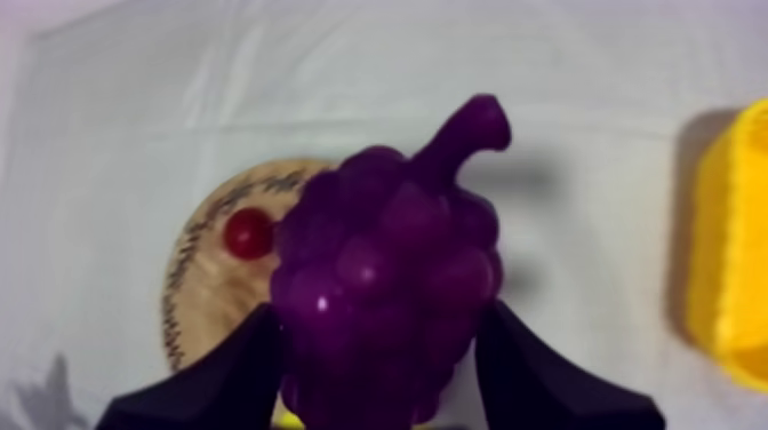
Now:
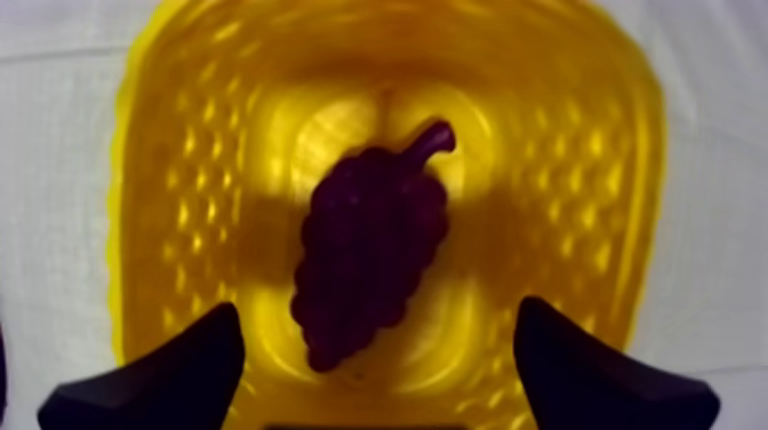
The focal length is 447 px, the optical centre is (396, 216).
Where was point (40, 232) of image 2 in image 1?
[525, 255]
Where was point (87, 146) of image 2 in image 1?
[576, 192]
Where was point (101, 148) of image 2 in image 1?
[588, 193]
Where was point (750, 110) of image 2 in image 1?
out of view
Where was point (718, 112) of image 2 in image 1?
out of view
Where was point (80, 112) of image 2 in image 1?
[567, 168]
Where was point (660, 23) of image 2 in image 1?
out of view
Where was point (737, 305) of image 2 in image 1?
out of view
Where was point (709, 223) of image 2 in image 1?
out of view
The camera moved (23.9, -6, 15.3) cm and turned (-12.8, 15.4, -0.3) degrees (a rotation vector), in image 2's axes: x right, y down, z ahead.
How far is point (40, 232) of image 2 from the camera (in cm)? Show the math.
Match in image 1: (525, 255)
Lens distortion: too large to triangulate
Estimated depth ≈ 22.0 cm
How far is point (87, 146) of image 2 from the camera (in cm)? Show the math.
Match in image 1: (576, 192)
Lens distortion: too large to triangulate
Estimated depth ≈ 21.6 cm
